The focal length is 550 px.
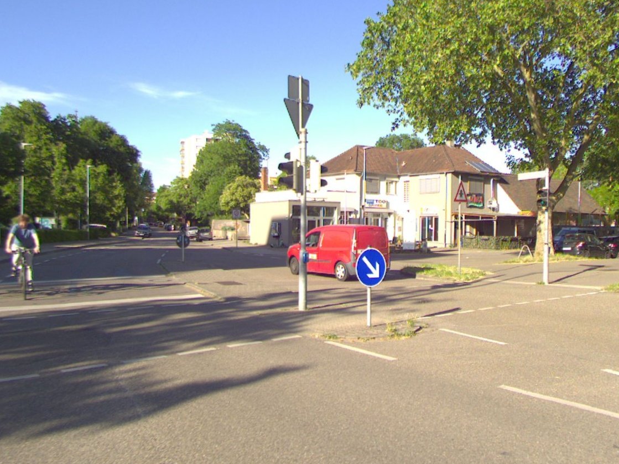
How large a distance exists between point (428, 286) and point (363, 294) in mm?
2923

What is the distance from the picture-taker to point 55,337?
8016mm

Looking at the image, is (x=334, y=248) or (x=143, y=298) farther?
(x=334, y=248)

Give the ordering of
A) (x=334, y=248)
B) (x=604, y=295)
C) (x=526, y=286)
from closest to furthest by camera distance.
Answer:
(x=604, y=295), (x=526, y=286), (x=334, y=248)

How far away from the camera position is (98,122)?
81.2 m

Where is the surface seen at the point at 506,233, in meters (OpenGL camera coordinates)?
(18.26, -0.11, -49.89)

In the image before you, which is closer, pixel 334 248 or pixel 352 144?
pixel 334 248

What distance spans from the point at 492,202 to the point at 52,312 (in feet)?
150

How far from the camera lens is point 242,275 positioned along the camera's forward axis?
17.2 m

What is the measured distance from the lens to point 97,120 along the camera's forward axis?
3196 inches

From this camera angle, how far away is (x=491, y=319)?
939 cm

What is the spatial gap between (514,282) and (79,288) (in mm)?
12077

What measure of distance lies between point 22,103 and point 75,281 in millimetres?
61272

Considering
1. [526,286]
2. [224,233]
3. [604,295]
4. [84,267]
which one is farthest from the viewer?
[224,233]

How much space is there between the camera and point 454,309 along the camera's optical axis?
34.8 feet

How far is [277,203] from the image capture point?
45.7 metres

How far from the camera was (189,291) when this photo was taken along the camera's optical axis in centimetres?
1355

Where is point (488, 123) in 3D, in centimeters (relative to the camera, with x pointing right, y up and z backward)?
(937, 546, -2819)

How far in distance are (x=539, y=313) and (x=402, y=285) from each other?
18.0 feet

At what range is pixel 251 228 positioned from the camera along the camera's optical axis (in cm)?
4990

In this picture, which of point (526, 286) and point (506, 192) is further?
point (506, 192)

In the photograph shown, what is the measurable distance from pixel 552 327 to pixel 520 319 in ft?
3.02

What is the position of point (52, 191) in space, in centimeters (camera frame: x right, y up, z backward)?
(-2160, 328, -4770)
